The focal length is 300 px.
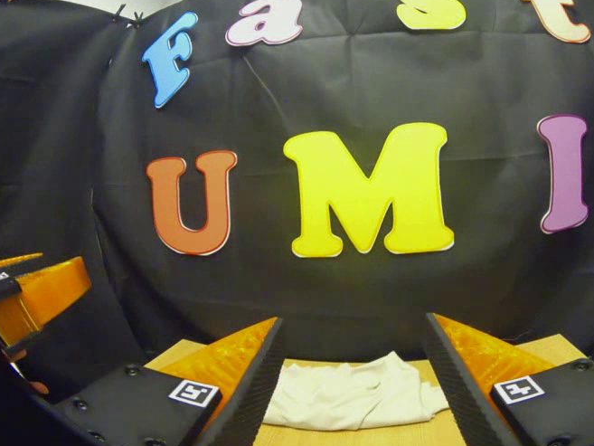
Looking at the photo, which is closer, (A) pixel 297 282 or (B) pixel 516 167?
(B) pixel 516 167

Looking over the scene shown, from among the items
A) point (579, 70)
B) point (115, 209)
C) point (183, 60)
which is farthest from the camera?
point (115, 209)

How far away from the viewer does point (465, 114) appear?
19.97 inches

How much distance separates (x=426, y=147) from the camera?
1.788 ft

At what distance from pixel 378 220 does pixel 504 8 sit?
756 mm

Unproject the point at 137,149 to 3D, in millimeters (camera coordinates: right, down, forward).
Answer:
(-516, -236, 789)

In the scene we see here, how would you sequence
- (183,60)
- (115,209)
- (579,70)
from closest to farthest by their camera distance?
(579,70), (183,60), (115,209)

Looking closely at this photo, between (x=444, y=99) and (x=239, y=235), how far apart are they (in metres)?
0.613

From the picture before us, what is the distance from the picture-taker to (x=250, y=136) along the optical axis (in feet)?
2.225

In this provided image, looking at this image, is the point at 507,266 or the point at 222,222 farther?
the point at 222,222

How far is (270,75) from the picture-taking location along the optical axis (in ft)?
2.112

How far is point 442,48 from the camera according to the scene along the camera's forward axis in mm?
502

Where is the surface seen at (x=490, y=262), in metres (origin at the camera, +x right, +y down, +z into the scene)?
(0.419, 0.114, 0.532)

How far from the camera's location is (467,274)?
21.78 inches

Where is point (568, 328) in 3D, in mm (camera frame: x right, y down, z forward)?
(703, 375, 477)

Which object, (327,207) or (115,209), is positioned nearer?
(327,207)

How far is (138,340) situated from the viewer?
887 mm

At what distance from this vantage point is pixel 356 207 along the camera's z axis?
612 mm

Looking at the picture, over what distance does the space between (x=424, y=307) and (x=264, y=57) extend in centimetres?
81.3

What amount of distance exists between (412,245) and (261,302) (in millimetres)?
413

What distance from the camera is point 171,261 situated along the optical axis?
0.801 m

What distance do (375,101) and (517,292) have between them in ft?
2.027

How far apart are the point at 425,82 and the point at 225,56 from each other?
54.7 cm
